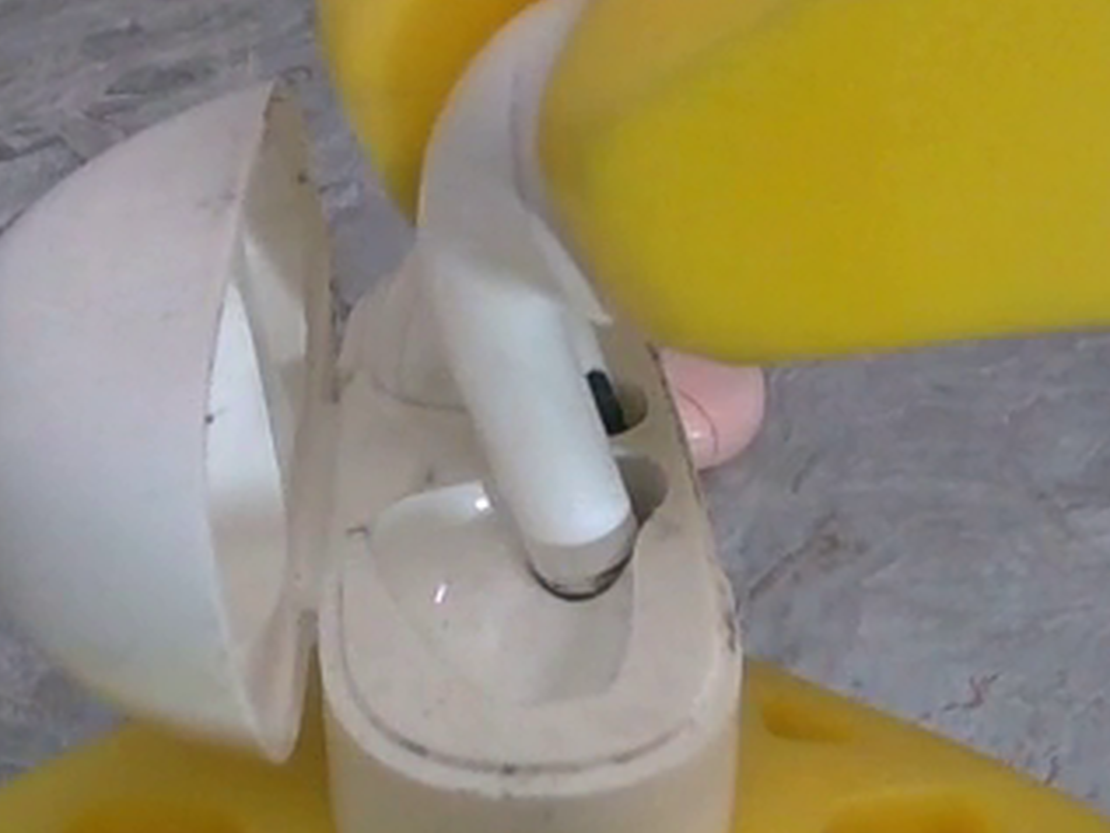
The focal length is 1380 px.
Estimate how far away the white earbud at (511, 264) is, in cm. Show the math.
Real size ~ 2.6 cm
Edges: (496, 38), (533, 569)
Apparent size = sqrt((533 - 496)**2 + (569 - 38)**2) = 532 px
Distance = focal length * real size / apparent size = 1380 * 2.6 / 532 = 6.7 cm
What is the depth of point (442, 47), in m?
0.064
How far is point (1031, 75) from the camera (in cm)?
4.6
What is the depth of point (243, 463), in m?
0.060
